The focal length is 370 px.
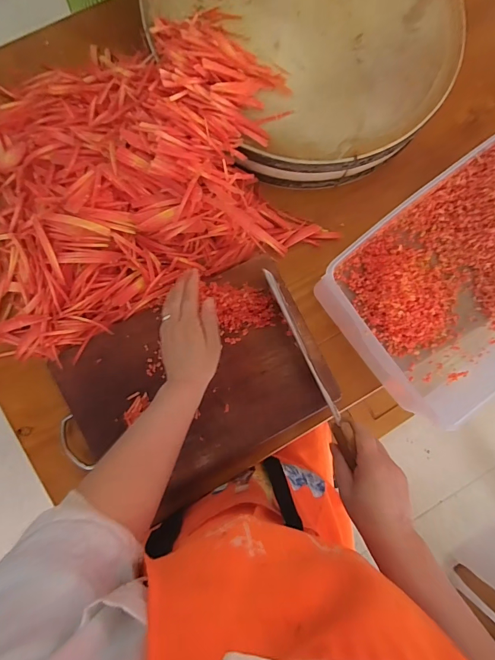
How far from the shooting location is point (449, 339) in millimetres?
531

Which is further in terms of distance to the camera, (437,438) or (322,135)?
(437,438)

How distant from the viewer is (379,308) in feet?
1.700

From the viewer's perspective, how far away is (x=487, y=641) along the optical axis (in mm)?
319

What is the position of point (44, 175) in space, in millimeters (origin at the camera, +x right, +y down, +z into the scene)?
(-253, -193, 456)

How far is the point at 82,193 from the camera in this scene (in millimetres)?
428

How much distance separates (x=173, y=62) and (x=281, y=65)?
0.140 meters

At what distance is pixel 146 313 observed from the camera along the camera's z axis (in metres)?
0.486

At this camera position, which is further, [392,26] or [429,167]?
[429,167]

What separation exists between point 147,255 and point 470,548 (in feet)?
4.881

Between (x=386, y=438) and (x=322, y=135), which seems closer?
(x=322, y=135)

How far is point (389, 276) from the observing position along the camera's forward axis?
515 mm

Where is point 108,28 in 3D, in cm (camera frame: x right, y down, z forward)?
(-19.9, -43.1, 52.4)

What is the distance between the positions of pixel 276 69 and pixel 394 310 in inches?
13.80

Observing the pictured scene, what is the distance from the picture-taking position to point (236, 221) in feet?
1.582

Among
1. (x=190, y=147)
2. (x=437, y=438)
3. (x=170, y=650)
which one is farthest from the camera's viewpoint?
(x=437, y=438)

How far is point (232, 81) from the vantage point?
1.427 feet

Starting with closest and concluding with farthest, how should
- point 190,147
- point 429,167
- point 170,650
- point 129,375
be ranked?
point 170,650 → point 190,147 → point 129,375 → point 429,167

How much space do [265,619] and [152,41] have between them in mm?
590

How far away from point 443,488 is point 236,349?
114.0 cm

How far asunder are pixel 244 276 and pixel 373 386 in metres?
0.238

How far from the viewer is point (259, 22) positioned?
0.466 metres

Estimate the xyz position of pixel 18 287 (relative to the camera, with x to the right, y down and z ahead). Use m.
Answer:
(-0.302, -0.056, 0.482)
